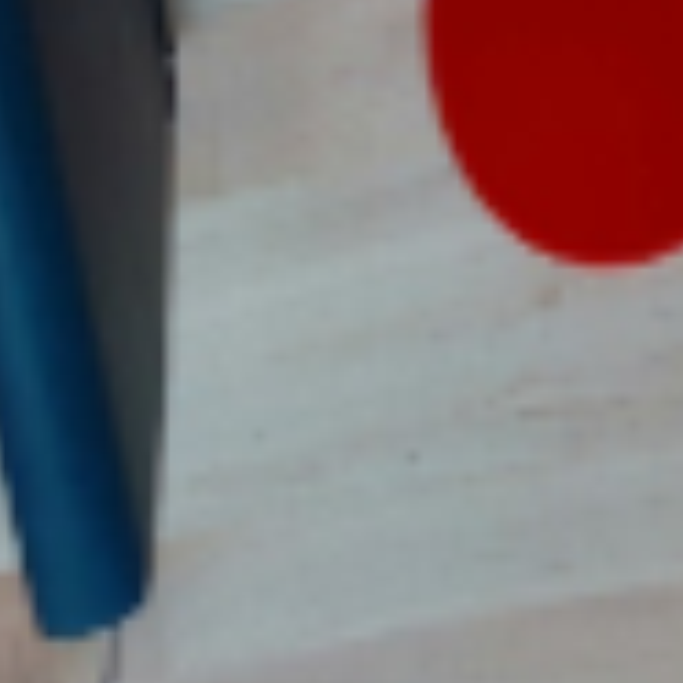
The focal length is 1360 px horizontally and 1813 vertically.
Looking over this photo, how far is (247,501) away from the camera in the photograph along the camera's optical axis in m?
0.373

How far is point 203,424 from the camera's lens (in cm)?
36.3

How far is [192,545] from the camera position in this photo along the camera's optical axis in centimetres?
37.6

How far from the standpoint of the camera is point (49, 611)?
0.654ft

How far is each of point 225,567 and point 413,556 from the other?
2.08 inches

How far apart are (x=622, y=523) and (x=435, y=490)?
5.4 centimetres

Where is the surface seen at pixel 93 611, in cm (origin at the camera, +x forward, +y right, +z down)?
(19.9, -3.7, 3.0)

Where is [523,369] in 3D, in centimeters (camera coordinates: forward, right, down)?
(36.9, 4.8, 0.6)

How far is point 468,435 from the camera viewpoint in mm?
374

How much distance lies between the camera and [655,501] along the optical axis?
38.9 cm

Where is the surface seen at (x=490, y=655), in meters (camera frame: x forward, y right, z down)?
(0.402, 0.043, 0.068)

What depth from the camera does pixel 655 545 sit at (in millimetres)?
394

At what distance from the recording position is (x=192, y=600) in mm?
383

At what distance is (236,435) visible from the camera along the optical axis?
365 mm
